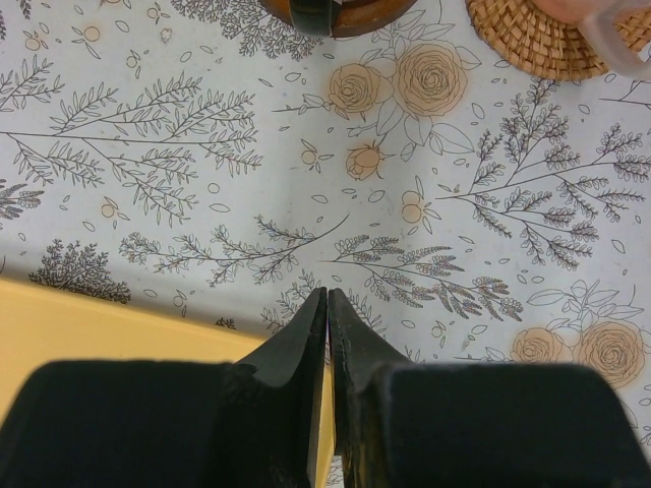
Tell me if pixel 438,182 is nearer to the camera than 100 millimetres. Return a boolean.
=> false
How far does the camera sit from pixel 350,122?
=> 21.5 centimetres
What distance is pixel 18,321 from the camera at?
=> 22.6 centimetres
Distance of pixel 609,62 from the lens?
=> 16.3 centimetres
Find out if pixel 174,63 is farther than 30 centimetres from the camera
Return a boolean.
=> false
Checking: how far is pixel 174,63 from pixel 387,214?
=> 14.2 centimetres
